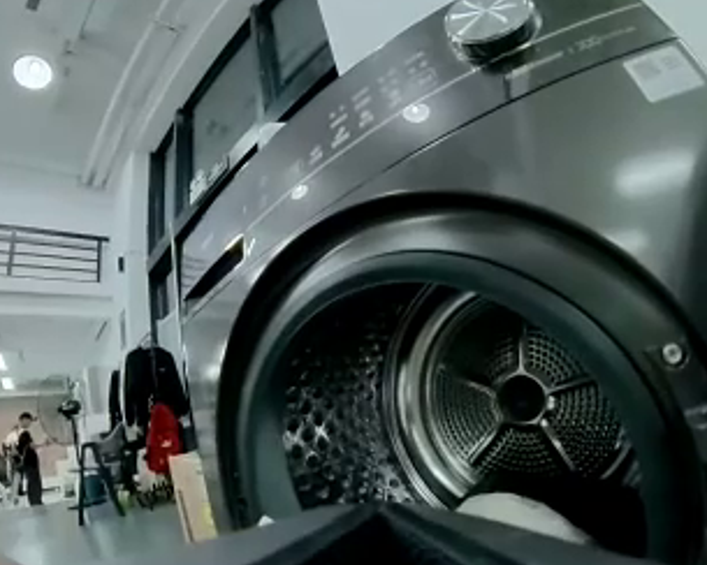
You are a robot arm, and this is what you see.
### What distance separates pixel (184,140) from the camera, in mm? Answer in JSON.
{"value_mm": 4033}

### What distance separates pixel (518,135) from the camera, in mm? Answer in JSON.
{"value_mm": 192}

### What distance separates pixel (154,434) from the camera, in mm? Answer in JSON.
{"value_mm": 2509}

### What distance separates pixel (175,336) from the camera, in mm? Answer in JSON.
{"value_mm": 3397}

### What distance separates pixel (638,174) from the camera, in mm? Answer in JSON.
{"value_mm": 149}

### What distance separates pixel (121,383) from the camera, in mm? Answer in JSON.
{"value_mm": 2722}

